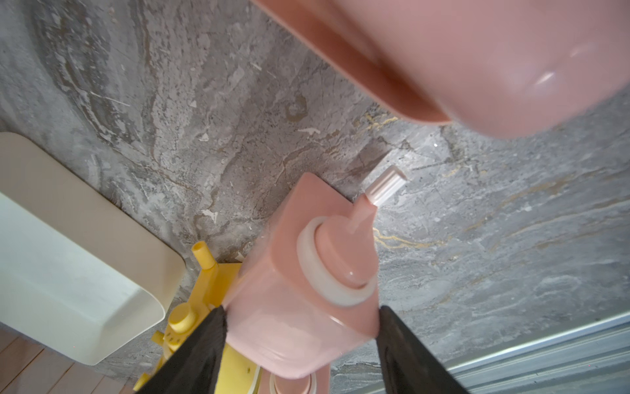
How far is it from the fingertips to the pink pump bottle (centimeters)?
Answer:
2 centimeters.
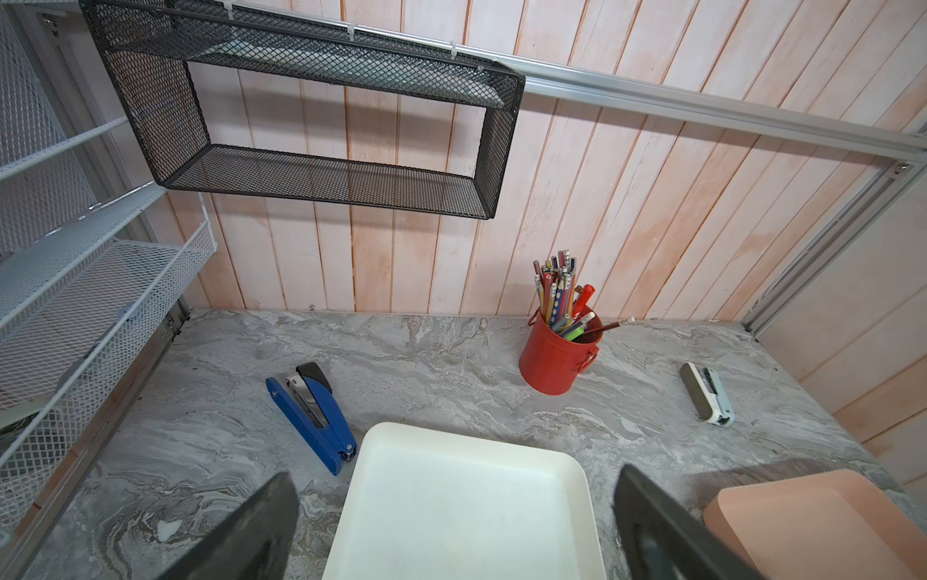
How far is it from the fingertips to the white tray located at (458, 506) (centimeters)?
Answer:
33 centimeters.
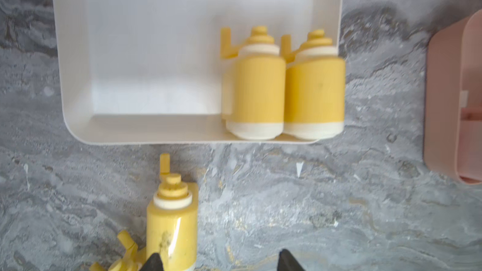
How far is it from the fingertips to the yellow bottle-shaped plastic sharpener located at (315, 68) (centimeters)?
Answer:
15 centimeters.
